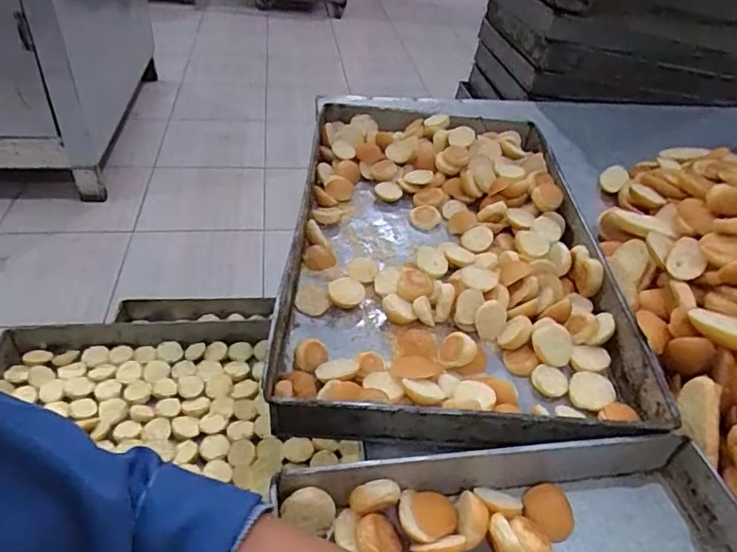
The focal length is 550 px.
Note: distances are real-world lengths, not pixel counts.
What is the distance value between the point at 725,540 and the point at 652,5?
1.011 metres

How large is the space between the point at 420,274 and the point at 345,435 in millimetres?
228

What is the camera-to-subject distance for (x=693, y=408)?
0.486 metres

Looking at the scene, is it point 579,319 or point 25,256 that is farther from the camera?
point 25,256

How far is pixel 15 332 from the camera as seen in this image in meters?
0.881

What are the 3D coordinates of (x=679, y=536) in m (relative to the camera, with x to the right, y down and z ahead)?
(0.262, 0.219, 0.463)

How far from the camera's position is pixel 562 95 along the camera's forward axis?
47.45 inches

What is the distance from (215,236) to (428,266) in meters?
1.184

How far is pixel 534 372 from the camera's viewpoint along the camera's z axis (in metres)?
0.567

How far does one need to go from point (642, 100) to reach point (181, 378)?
1.064 m

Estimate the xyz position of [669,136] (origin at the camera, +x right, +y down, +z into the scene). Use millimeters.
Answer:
(579, -268, 1057)

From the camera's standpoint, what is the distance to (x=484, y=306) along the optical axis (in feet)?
1.965

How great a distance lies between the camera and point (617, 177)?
2.848 ft

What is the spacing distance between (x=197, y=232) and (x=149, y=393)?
917 millimetres

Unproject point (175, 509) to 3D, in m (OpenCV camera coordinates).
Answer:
(-0.108, 0.131, 0.309)

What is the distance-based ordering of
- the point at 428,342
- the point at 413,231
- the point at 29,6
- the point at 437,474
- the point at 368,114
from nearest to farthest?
the point at 437,474 → the point at 428,342 → the point at 413,231 → the point at 368,114 → the point at 29,6

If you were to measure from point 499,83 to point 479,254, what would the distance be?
77.7cm

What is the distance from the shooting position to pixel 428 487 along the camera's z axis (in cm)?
45.5

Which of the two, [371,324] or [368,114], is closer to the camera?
[371,324]

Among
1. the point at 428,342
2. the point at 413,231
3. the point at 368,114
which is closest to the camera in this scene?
the point at 428,342

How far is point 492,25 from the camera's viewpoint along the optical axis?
4.486 feet

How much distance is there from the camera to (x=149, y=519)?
30.5cm
